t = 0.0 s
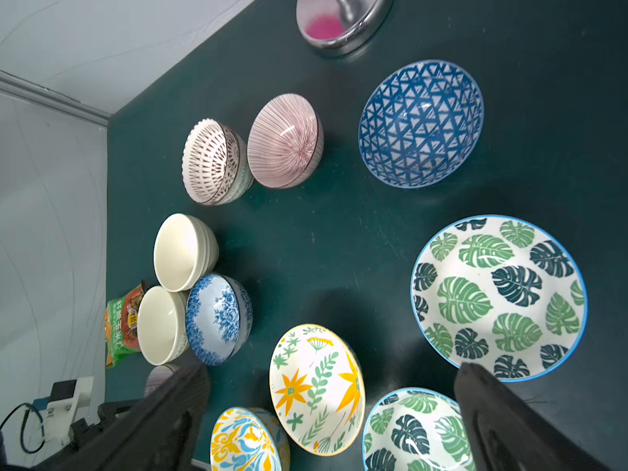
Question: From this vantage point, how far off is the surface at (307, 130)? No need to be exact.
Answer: around 33 centimetres

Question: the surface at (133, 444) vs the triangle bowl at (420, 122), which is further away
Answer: the triangle bowl at (420, 122)

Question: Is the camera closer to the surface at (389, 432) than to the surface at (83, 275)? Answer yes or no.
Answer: yes

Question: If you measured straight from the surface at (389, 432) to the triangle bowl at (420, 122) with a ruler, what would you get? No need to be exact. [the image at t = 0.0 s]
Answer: around 31 centimetres

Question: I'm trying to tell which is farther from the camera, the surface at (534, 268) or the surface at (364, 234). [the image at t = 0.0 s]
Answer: the surface at (364, 234)

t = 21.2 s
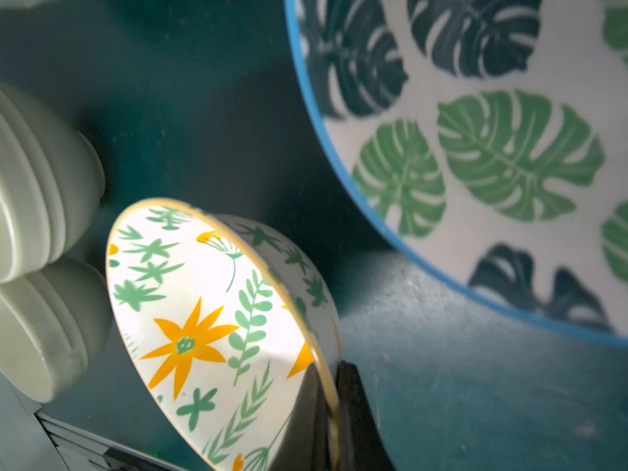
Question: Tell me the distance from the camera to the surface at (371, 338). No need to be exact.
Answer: around 15 centimetres

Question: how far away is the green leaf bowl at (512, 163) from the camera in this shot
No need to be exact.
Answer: around 7 centimetres

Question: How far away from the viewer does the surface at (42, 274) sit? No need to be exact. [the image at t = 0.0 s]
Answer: around 60 centimetres

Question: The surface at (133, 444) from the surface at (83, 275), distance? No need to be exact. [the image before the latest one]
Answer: around 78 centimetres

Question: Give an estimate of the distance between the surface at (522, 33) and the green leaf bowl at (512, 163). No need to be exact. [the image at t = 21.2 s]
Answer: around 4 centimetres

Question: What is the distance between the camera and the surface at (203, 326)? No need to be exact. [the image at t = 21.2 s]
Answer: around 15 centimetres

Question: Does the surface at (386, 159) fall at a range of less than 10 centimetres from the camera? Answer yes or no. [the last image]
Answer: yes

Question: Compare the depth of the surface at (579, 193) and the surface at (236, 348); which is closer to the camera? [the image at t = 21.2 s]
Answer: the surface at (579, 193)

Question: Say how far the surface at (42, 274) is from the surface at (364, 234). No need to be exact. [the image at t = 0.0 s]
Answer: around 72 centimetres

